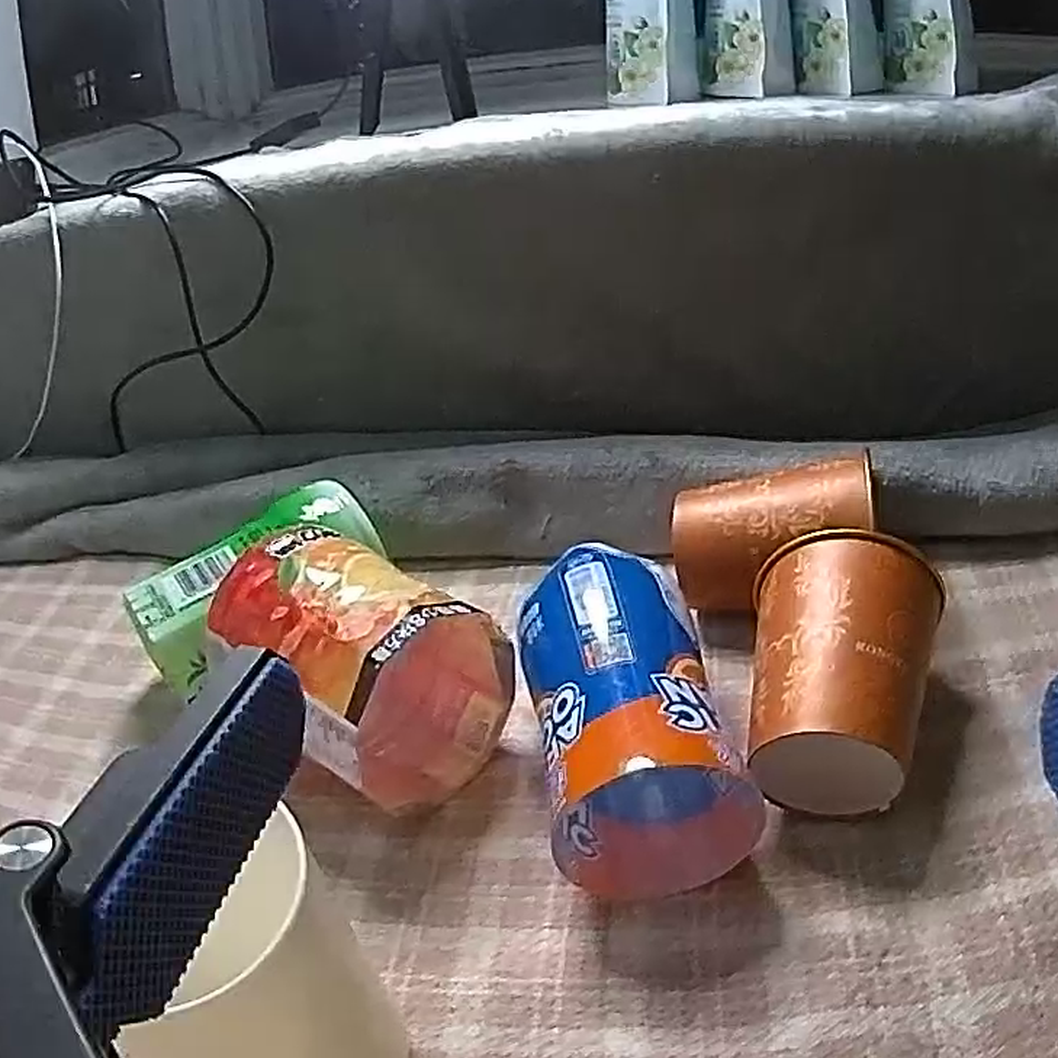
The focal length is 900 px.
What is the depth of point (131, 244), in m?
0.426
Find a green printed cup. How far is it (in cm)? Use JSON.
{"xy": [180, 608], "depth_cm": 32.2}
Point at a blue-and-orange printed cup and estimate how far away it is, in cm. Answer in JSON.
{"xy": [640, 737], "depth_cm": 24.0}
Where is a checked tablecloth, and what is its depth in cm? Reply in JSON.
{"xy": [806, 1013], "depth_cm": 20.7}
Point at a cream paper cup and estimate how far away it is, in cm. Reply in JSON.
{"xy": [267, 1002], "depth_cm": 14.8}
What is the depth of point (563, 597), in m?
0.305
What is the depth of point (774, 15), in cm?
54.1
